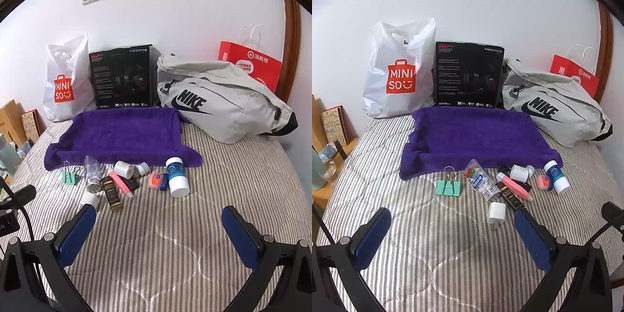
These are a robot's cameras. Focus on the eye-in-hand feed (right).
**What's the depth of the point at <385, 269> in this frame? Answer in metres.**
0.15 meters

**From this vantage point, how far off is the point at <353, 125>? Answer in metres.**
0.58 meters

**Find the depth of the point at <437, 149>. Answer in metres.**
0.33 meters

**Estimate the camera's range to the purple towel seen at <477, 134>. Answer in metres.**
0.39 meters

